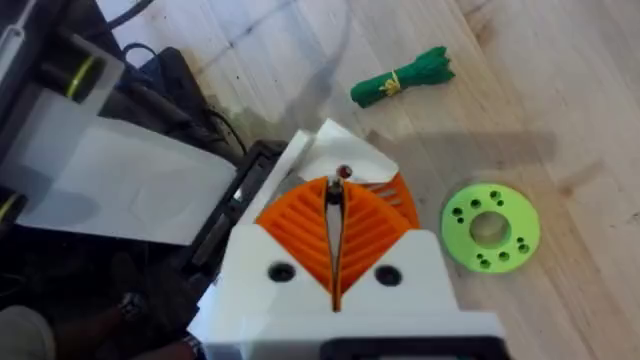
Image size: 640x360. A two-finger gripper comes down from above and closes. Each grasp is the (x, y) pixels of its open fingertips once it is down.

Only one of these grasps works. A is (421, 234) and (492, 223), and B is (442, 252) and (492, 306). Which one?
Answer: A

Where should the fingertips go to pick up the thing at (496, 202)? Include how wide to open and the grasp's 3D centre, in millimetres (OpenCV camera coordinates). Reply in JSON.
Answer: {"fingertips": [[441, 255], [485, 227]], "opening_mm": 54, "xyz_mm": [145, 70, 383]}

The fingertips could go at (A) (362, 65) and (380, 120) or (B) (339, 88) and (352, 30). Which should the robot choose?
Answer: A

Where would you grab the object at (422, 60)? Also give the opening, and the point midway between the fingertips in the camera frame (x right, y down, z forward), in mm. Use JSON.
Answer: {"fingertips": [[395, 60], [406, 101]], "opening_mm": 44, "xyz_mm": [79, -97, 378]}

